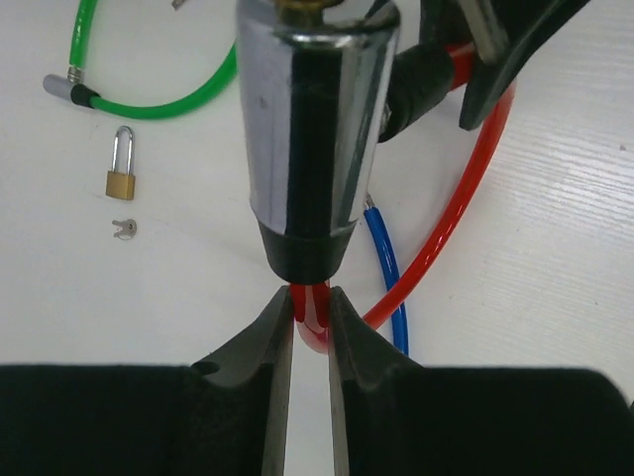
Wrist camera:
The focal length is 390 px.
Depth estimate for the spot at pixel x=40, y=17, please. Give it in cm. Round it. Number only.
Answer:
41
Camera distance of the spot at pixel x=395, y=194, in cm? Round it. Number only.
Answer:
30
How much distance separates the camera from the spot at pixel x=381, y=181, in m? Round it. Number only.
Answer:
0.30
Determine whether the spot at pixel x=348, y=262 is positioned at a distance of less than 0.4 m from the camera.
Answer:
Yes.
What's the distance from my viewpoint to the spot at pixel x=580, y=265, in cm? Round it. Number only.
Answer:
26
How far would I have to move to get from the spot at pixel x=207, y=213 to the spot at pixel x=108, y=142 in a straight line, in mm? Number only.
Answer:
143
